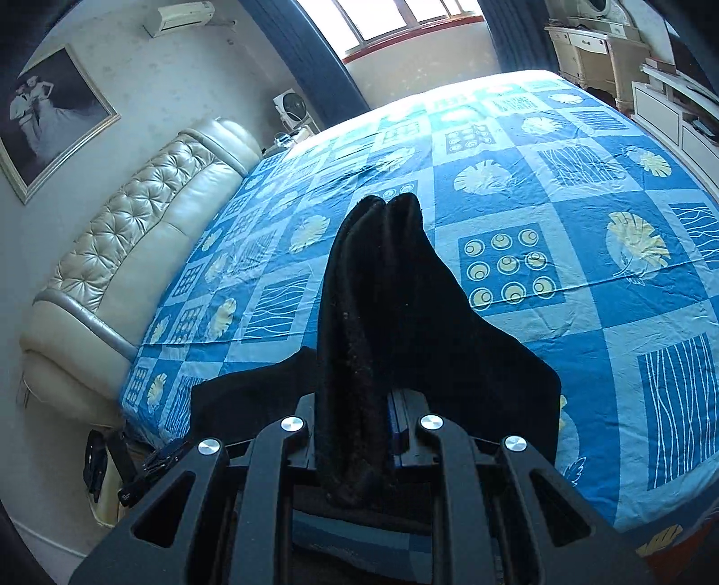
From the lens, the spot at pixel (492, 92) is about 30.5 inches away.
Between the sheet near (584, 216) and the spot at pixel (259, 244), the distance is 32.4 inches.
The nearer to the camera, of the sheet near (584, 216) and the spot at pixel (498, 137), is the sheet near (584, 216).
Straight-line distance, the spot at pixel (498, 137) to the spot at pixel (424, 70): 92.5 inches.
